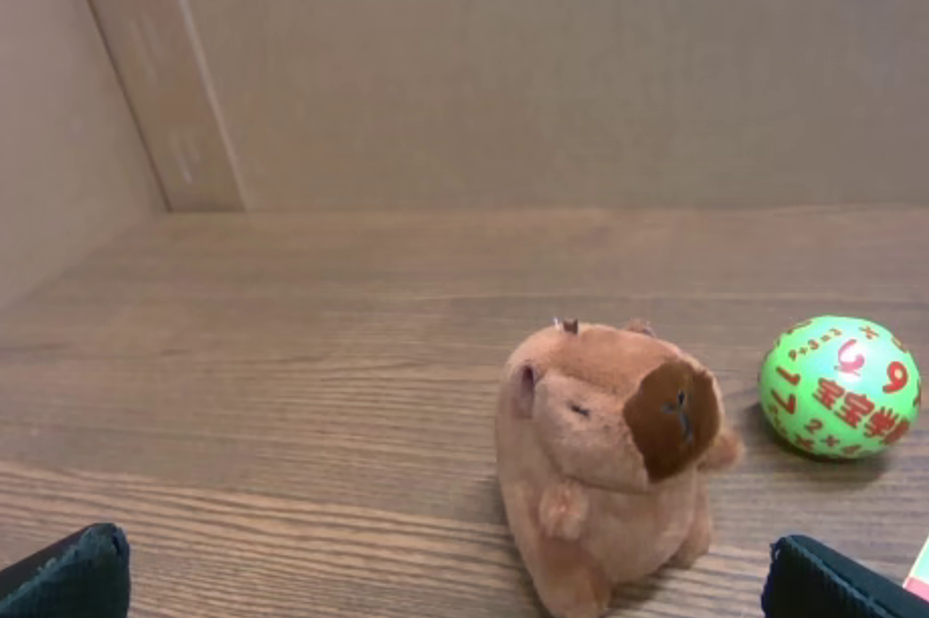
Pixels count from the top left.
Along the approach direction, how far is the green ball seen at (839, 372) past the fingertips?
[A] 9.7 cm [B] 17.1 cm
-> B
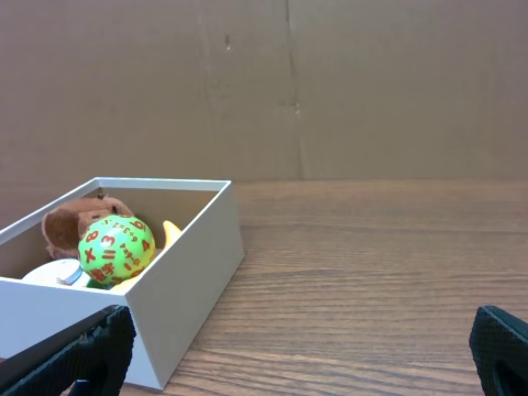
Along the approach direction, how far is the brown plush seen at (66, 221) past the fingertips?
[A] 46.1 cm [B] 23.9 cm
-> B
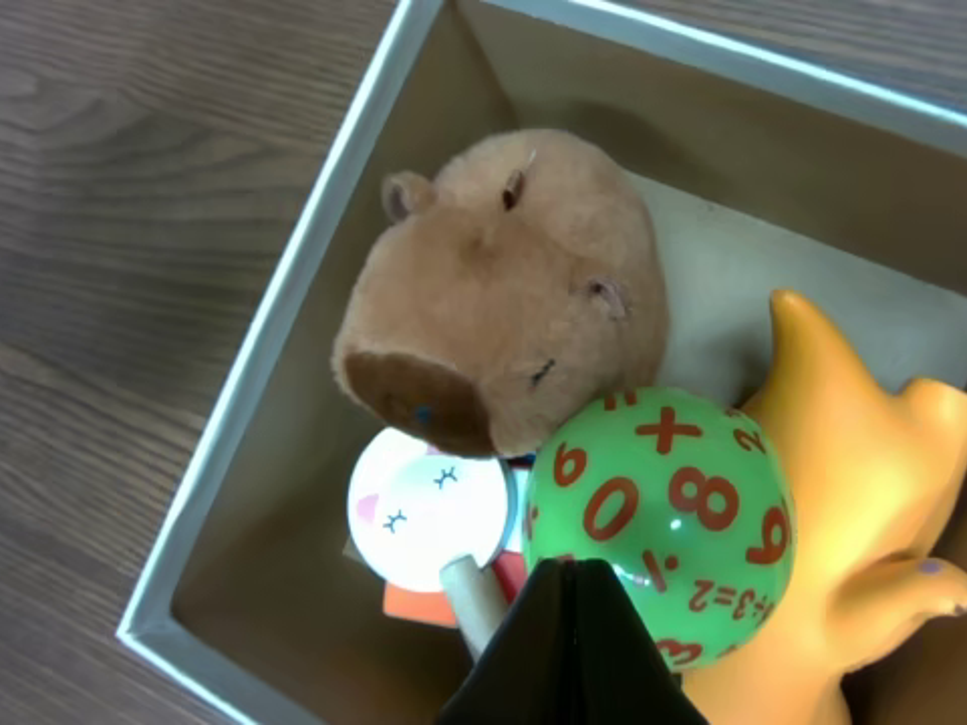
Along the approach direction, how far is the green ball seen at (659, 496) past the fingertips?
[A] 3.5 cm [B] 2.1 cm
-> A
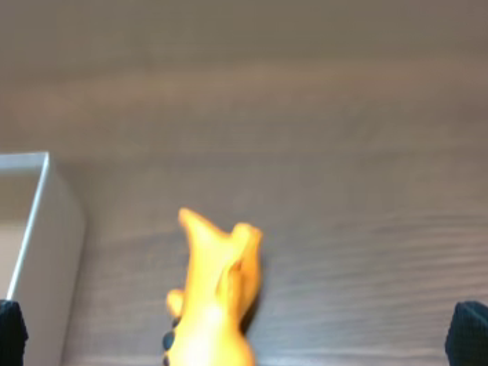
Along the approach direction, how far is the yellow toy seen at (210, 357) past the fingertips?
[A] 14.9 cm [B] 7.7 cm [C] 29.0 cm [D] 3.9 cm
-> A
